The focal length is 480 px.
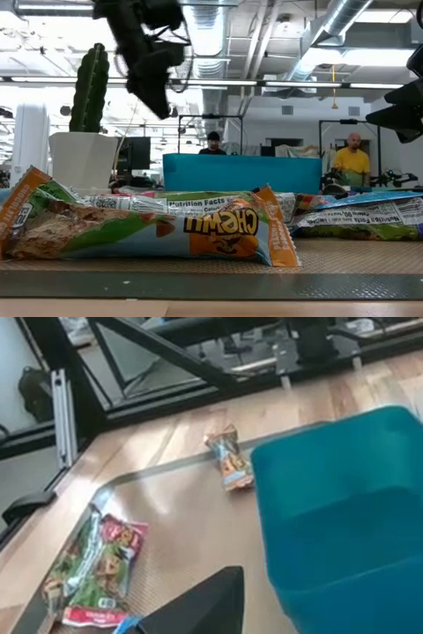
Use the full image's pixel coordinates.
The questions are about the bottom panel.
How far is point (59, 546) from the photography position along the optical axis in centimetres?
50.2

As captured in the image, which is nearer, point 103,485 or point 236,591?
point 236,591

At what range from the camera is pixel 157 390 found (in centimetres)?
82.8

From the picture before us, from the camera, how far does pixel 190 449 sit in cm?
61.7

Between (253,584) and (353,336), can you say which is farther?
(353,336)

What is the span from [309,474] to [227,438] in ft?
0.696

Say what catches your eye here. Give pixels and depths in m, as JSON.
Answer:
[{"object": "teal tray", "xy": [379, 530], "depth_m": 0.339}]

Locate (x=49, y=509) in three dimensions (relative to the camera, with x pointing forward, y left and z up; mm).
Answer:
(600, 185, -41)

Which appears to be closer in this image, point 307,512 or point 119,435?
point 307,512

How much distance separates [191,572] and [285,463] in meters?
0.113

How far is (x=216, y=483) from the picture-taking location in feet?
1.658

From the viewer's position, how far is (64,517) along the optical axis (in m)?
0.565

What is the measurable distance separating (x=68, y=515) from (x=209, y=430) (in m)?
0.207

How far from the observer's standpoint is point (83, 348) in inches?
32.89

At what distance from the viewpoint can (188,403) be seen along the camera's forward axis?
761mm

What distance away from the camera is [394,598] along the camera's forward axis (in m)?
0.212

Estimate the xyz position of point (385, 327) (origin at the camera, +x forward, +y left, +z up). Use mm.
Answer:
(724, -272, 232)

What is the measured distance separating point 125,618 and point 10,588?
175 millimetres
